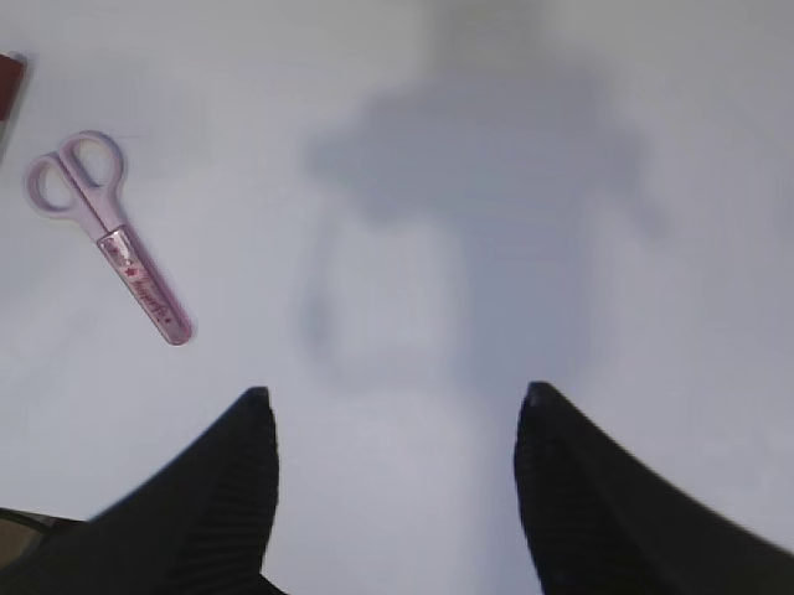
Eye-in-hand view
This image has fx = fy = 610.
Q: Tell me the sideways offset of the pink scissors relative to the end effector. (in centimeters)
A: 15.3 left
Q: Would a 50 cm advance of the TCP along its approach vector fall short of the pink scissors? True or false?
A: false
